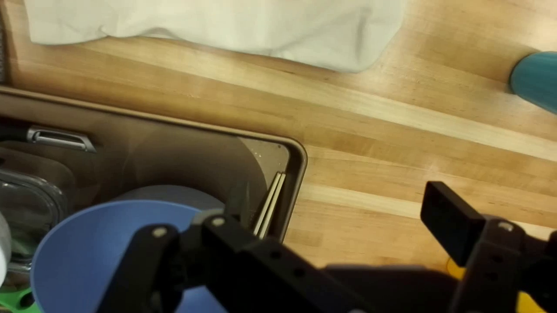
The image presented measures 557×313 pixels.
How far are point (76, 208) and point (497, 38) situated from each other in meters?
0.538

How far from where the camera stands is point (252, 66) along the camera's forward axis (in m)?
0.348

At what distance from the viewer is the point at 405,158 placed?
0.422 metres

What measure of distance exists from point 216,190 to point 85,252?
0.169 metres

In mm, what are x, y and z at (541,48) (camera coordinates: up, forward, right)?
(125, 372, 306)

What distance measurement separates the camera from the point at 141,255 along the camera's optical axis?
0.094m

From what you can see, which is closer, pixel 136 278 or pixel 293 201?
pixel 136 278

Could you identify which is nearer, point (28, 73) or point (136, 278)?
point (136, 278)

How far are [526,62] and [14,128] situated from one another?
0.557 m

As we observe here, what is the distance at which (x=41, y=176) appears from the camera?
14.32 inches

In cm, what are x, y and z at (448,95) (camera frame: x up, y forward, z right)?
(7.4, 38.7, 20.5)

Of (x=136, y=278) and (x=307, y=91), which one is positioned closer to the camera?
(x=136, y=278)

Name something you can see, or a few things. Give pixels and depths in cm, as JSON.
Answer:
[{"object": "tray", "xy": [182, 157], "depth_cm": 38.6}]

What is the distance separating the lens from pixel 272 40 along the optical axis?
321 mm

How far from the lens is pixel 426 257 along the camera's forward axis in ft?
1.681

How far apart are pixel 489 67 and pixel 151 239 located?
0.419 m

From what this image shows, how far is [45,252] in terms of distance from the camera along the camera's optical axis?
0.310m

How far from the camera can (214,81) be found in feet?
1.154
